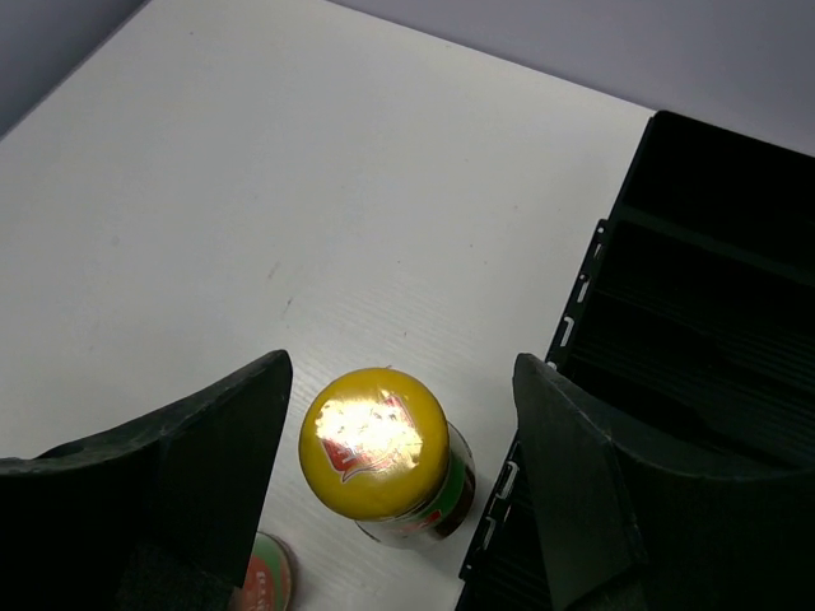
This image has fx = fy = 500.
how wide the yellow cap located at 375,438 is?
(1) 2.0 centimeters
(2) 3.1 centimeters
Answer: 2
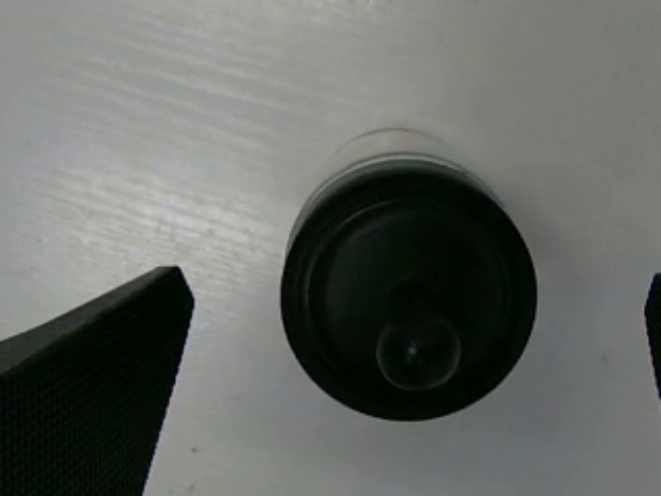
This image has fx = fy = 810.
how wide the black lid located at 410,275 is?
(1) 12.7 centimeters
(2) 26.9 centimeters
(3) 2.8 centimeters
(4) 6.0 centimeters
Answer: 4
